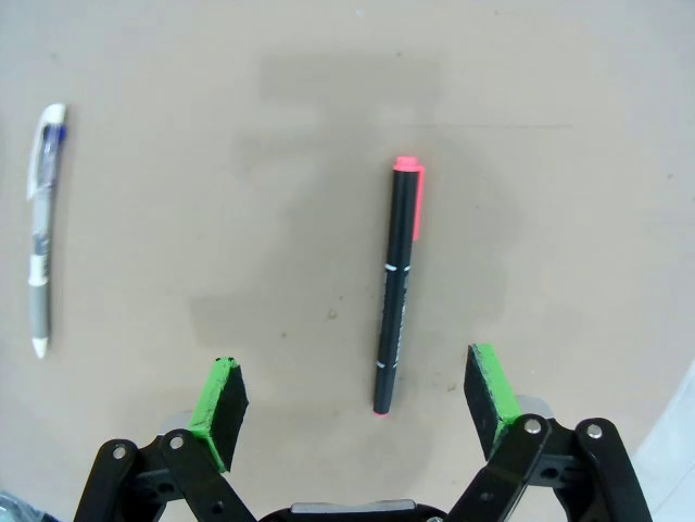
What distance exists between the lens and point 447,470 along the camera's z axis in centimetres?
23.5

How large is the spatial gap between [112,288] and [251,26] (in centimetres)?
14.0

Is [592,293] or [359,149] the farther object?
[592,293]

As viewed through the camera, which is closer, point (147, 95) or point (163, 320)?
point (147, 95)

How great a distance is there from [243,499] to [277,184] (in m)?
0.210

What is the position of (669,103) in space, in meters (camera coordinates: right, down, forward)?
(0.187, -0.097, 0.158)

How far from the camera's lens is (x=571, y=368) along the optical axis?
0.701 ft

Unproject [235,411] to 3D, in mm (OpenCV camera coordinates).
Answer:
(-38, 47, 122)

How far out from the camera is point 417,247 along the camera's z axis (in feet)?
0.585

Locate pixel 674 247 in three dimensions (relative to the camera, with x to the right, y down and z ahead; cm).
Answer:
(21.1, -1.5, 19.1)

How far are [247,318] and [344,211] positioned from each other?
69 millimetres

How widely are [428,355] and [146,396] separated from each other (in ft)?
0.525

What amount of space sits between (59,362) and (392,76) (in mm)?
237

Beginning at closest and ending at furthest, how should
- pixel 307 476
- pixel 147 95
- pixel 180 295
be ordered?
pixel 147 95
pixel 180 295
pixel 307 476

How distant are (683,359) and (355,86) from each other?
31.6 centimetres

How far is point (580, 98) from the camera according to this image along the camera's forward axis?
157 mm

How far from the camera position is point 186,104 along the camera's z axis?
0.487 ft

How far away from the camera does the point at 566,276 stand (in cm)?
19.0

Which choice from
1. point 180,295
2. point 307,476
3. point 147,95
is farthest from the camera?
point 307,476

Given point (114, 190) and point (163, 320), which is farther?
point (163, 320)

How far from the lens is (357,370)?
0.654ft

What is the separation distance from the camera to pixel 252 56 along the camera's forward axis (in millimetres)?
144

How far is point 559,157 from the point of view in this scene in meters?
0.167
